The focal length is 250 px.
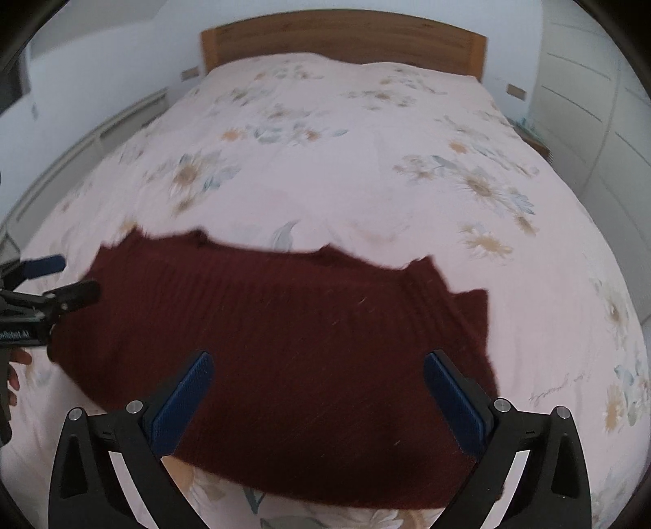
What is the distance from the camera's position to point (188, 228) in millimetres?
314

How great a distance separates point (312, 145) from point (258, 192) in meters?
0.182

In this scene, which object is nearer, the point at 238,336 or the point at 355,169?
the point at 238,336

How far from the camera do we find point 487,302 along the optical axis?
20.2cm

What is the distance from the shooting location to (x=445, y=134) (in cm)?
52.8

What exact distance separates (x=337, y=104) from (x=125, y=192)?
645 millimetres

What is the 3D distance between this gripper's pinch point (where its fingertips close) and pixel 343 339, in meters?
0.064

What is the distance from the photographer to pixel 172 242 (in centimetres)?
27.3

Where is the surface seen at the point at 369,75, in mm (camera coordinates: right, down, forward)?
(215, -901, 839)

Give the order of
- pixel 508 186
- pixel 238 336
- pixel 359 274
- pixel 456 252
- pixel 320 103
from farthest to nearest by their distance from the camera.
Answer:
pixel 320 103 → pixel 508 186 → pixel 456 252 → pixel 359 274 → pixel 238 336

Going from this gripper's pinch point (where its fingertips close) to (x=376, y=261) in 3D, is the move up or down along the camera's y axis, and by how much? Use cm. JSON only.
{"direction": "up", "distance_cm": 5.3}

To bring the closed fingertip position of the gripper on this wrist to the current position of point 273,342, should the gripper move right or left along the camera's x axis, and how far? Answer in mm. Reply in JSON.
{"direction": "left", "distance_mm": 39}

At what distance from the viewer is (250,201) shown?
343mm

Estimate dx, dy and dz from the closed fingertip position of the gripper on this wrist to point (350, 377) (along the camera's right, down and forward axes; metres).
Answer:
(0.021, 0.037, 0.043)

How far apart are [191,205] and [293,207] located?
170 mm

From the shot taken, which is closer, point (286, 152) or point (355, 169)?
point (355, 169)

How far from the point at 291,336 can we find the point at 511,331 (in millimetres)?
232

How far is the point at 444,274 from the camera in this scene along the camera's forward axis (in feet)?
0.847

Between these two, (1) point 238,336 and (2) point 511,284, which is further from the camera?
(2) point 511,284

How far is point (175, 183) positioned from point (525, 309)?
589 mm

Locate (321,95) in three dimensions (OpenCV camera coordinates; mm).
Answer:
(0, -623, 701)

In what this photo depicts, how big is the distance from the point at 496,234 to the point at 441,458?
302mm

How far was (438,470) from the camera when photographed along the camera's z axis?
129 millimetres

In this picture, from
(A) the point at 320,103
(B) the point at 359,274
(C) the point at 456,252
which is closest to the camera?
(B) the point at 359,274

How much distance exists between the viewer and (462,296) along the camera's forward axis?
0.209m

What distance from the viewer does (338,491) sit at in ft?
0.412

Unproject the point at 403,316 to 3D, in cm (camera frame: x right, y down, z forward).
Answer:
(6.9, 3.3, 19.9)
